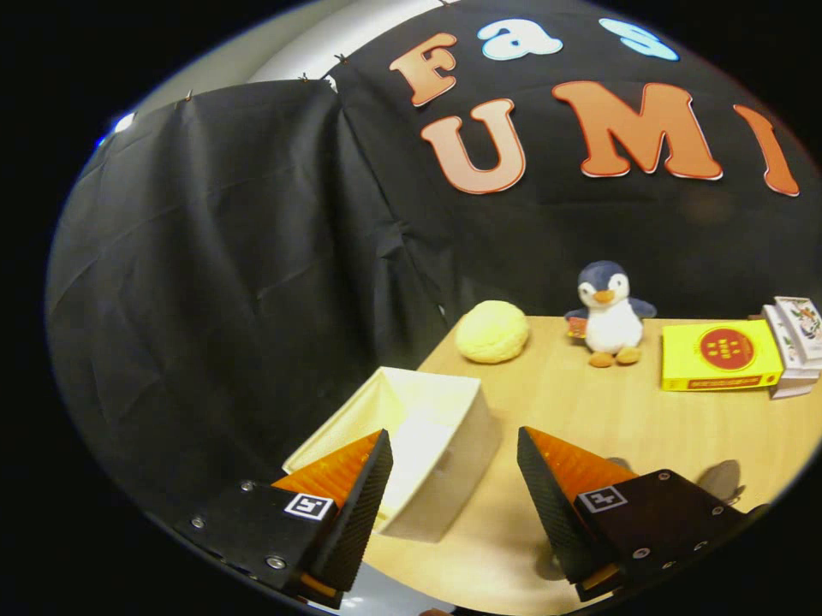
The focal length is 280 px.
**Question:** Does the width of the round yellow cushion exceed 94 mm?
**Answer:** Yes

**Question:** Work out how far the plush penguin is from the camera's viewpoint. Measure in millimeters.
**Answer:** 489 mm

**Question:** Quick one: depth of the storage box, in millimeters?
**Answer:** 281 mm

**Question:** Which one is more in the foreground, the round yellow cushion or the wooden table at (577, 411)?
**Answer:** The wooden table

